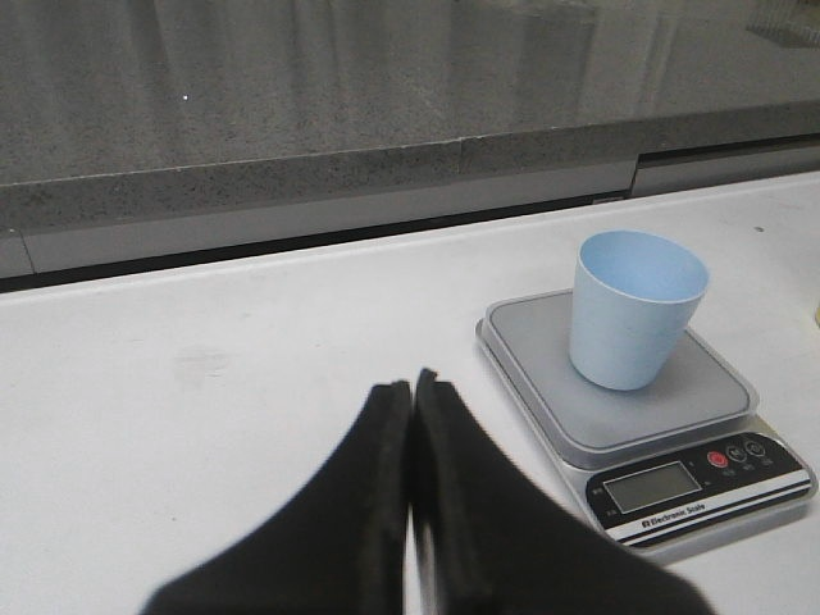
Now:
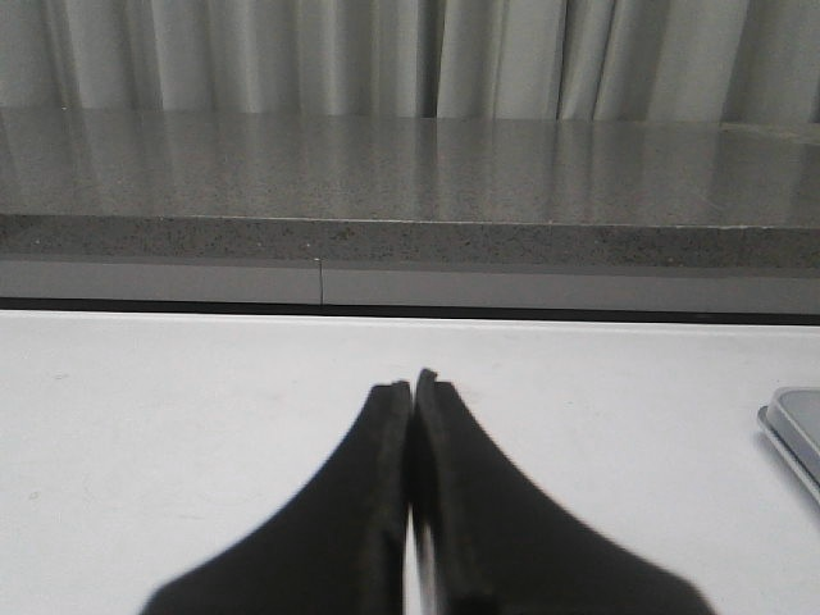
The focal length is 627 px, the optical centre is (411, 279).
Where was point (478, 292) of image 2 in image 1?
[218, 234]
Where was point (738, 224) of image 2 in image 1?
[457, 136]
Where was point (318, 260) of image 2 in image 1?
[15, 231]
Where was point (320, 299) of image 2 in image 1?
[32, 268]
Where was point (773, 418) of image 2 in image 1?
[486, 334]
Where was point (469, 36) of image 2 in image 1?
out of view
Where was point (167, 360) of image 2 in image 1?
out of view
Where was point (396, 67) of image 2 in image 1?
out of view
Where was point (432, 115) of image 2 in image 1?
out of view
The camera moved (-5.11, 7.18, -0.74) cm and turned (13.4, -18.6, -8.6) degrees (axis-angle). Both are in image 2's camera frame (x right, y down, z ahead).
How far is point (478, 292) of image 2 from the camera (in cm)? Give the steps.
Same point in image 1: (218, 234)
Lens distortion: small
Corrected for the turn = (218, 234) rotated by (-13.4, 18.6, 8.6) degrees = (424, 369)
Parallax in y = 369 - 292 = 77 px
Pixels from centre = 369 - 279 = 90 px
Depth = (focal length * move down - pixels from centre * move ahead) / parallax = (627 * 7.18 - 90 * (-0.74)) / 77 = (4501.86 - (-66.6)) / 77 = 4568.46 / 77 = 59.3 cm
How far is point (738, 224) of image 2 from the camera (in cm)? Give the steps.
Same point in image 1: (457, 136)
Lens distortion: small
Corrected for the turn = (457, 136) rotated by (-13.4, 18.6, 8.6) degrees = (682, 305)
Parallax in y = 305 - 224 = 81 px
Pixels from centre = 305 - 279 = 26 px
Depth = (focal length * move down - pixels from centre * move ahead) / parallax = (627 * 7.18 - 26 * (-0.74)) / 81 = (4501.86 - (-19.24)) / 81 = 4521.1 / 81 = 55.8 cm
